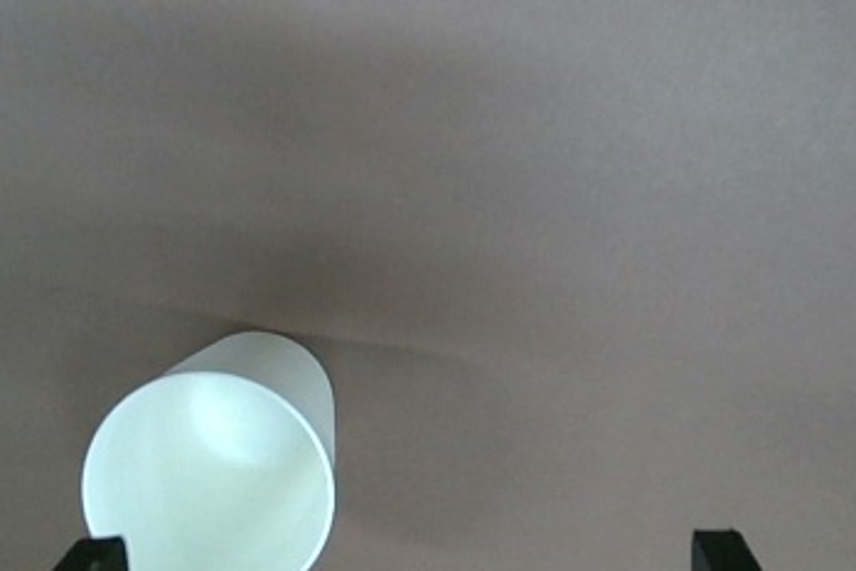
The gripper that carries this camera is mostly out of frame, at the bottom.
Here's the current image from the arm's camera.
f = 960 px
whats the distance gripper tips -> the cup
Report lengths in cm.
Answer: 21.4 centimetres
